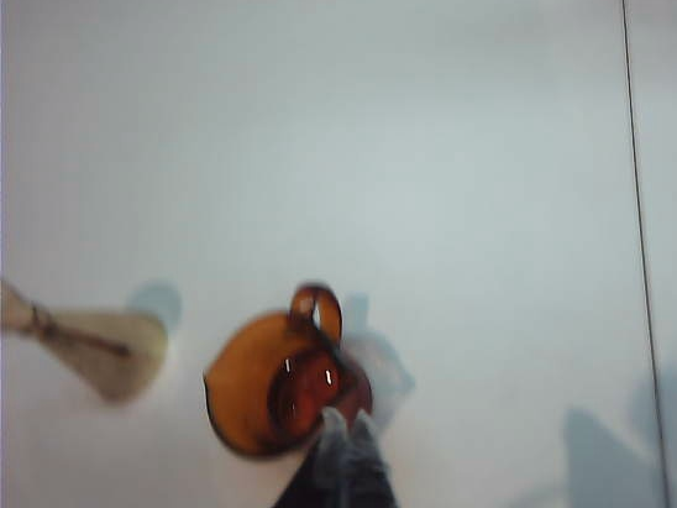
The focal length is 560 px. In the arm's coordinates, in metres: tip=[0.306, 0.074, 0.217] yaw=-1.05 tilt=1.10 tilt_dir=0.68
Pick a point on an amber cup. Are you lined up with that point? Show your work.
Amber cup: pixel (278, 389)
Where the gripper would land if it went straight down: (504, 497)
Gap right in the image ~ -0.105 m
Gap up in the image ~ 0.045 m
Image right, in the arm's axes = (cos(yaw), sin(yaw)) = (cos(-1.05), sin(-1.05)) = (0.498, -0.867)
Image up, in the arm's axes = (-sin(yaw), cos(yaw)) = (0.867, 0.498)
Move = gap right * image right + gap up * image up = -0.105 * (0.498, -0.867) + 0.045 * (0.867, 0.498) = (-0.013, 0.113) m
New position = tip + move = (0.306, 0.074) + (-0.013, 0.113) = (0.293, 0.187) m
Length of the move = sqrt((-0.013)**2 + 0.113**2) = 0.114 m
Lined up (within 0.02 m)? 0.114 >= 0.02, so no
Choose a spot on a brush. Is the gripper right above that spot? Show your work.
Brush: pixel (87, 341)
Where the gripper would land if it went straight down: (504, 497)
Gap right in the image ~ -0.206 m
Gap up in the image ~ 0.067 m
Image right, in the arm's axes = (cos(yaw), sin(yaw)) = (cos(-1.05), sin(-1.05)) = (0.498, -0.867)
Image up, in the arm's axes = (-sin(yaw), cos(yaw)) = (0.867, 0.498)
Move = gap right * image right + gap up * image up = -0.206 * (0.498, -0.867) + 0.067 * (0.867, 0.498) = (-0.044, 0.212) m
New position = tip + move = (0.306, 0.074) + (-0.044, 0.212) = (0.262, 0.286) m
Length of the move = sqrt((-0.044)**2 + 0.212**2) = 0.217 m
Lined up (within 0.02 m)? 0.217 >= 0.02, so no
